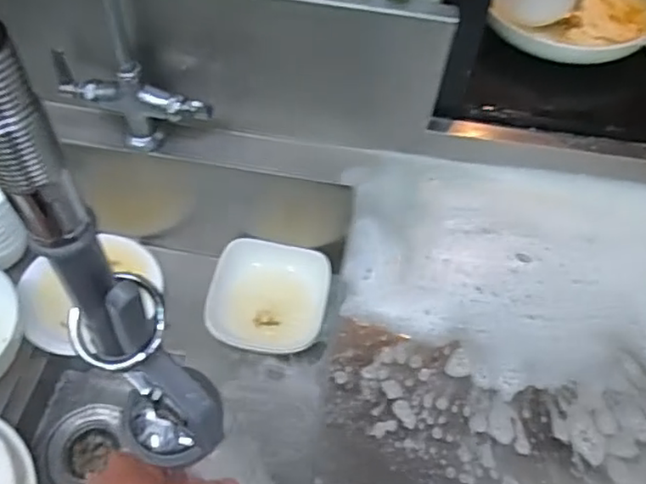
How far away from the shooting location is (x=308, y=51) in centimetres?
74.0

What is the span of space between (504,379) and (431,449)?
0.105 m

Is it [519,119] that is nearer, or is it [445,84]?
[445,84]

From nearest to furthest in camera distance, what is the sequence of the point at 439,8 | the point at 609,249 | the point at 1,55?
the point at 1,55 < the point at 439,8 < the point at 609,249

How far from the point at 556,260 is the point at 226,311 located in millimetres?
405

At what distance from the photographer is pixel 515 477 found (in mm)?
571

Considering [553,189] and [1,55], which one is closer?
[1,55]

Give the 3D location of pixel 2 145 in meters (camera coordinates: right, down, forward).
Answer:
(-0.106, -0.032, 0.207)

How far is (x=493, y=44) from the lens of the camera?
759mm

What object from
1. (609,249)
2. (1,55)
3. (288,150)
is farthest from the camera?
(288,150)

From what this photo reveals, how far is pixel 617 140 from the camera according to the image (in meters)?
0.769

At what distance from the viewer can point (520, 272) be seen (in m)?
0.694

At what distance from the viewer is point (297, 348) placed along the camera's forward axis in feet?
2.748

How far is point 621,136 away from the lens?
767mm

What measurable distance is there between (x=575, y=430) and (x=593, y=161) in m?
0.324

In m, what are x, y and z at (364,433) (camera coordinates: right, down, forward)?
(0.037, 0.172, 0.581)

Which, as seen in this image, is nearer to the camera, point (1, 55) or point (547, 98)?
point (1, 55)

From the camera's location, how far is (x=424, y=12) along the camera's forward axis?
65.3cm

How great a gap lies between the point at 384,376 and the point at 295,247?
278mm

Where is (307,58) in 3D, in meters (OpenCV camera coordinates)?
(-0.018, -0.214, 0.744)

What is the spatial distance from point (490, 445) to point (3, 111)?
1.688 feet

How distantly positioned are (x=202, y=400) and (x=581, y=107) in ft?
2.065

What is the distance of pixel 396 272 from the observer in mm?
688
